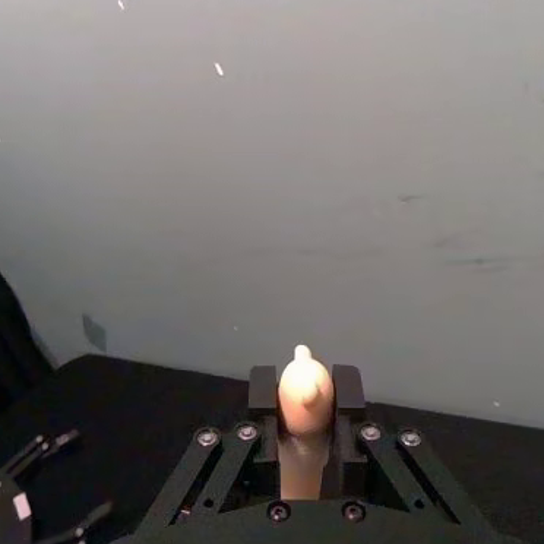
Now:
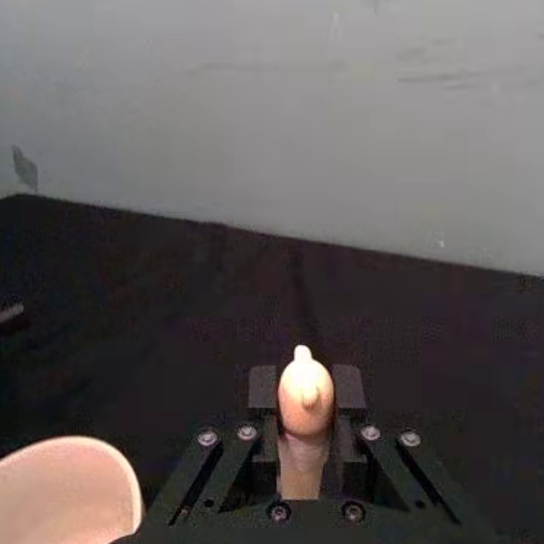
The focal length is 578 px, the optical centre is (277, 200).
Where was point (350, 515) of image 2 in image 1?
on the gripper
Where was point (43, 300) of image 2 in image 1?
[119, 475]
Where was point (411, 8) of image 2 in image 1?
[439, 206]
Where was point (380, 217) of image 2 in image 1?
[435, 381]
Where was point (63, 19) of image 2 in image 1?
[129, 211]
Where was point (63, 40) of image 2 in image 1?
[129, 227]
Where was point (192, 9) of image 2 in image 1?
[244, 205]
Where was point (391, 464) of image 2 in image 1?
on the gripper
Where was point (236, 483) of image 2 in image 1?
on the gripper
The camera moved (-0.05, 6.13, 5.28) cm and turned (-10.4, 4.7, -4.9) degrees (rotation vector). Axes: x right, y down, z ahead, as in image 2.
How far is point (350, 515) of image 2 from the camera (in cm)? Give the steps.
Same point in image 1: it moves with the camera, so can't triangulate
Depth by eye ≈ 9.9 cm
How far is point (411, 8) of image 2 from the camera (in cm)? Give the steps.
Same point in image 1: (439, 206)
Lens distortion: small
Corrected for the turn = (439, 206) rotated by (10.4, -4.7, 4.9) degrees = (394, 113)
Shift in y = 113 - 8 = 105 px
Pixels from centre = 113 - 200 = -87 px
Depth = (focal length × move down - pixels from centre × move ahead) / shift = (578 × 6.13 - (-87) × 5.28) / 105 = (3543.14 - (-459.36)) / 105 = 4002.5 / 105 = 38.1 cm
